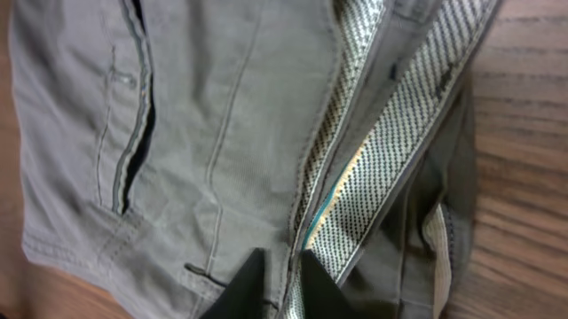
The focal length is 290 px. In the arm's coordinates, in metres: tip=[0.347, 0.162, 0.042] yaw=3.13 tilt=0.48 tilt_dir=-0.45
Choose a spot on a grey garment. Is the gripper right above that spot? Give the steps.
Grey garment: pixel (172, 93)
Going straight down, the gripper lands at: (320, 216)
Offset right in the image ≈ -0.094 m
Offset up in the image ≈ 0.055 m
Image right, in the arm's axes = (cos(yaw), sin(yaw)) = (cos(3.13), sin(3.13)) = (-1.000, 0.012)
Image up, in the arm's axes = (-sin(yaw), cos(yaw)) = (-0.012, -1.000)
Move = offset right · image right + offset up · image up = -0.094 · (-1.000, 0.012) + 0.055 · (-0.012, -1.000) = (0.093, -0.056) m
New position = tip + move = (0.347, 0.162) + (0.093, -0.056) = (0.440, 0.106) m
Length of the move = √(0.093² + (-0.056)²) = 0.109 m
Lined up (within 0.02 m)? 0.109 ≥ 0.02, so no
